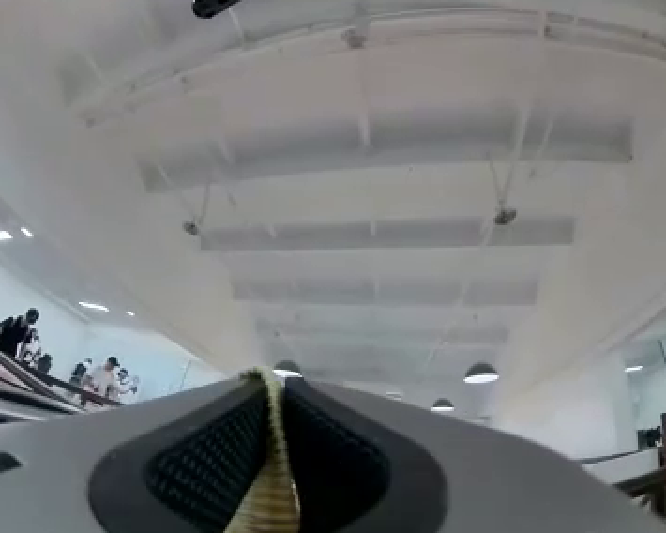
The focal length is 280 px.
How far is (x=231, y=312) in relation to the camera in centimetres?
590.7

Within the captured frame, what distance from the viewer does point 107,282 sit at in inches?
116.00

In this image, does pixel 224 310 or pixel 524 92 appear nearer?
pixel 524 92

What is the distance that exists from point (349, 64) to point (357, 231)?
7.742 ft

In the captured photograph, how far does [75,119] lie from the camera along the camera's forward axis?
6.864 feet

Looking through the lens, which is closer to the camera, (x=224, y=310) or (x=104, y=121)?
(x=104, y=121)

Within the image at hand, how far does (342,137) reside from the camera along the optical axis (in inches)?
107.55

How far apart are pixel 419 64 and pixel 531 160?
1.471 meters

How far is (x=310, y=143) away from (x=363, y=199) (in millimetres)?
1039

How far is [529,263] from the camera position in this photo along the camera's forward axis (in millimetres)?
4243

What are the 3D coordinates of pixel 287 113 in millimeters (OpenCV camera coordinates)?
(-404, -1491, 2494)

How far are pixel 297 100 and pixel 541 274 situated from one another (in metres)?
4.737

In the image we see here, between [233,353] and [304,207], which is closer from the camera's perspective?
[304,207]

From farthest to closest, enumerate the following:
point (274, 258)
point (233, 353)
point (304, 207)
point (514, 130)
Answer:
point (233, 353), point (274, 258), point (304, 207), point (514, 130)

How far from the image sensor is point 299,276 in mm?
5236

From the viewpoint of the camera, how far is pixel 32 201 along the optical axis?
184.5cm

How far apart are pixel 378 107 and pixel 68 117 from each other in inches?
130.68

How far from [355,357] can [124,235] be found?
609.2 centimetres

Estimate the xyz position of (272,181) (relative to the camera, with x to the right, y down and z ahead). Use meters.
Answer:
(-0.726, -1.056, 3.324)

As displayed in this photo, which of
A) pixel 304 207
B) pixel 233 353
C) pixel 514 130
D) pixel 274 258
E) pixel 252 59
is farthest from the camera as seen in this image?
pixel 233 353

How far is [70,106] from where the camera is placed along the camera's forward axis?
1981 mm

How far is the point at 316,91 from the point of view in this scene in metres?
2.280

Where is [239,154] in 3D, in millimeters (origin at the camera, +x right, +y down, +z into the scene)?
(-1054, -1285, 2958)
